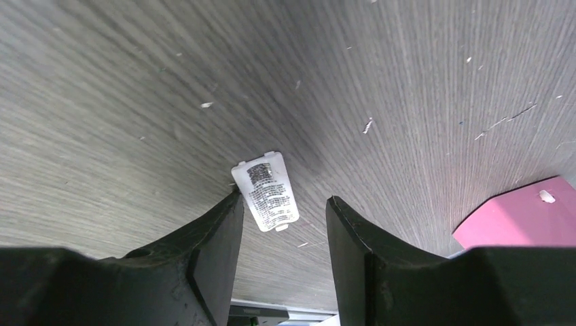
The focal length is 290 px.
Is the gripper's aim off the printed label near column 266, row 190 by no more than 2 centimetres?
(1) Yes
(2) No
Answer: (1)
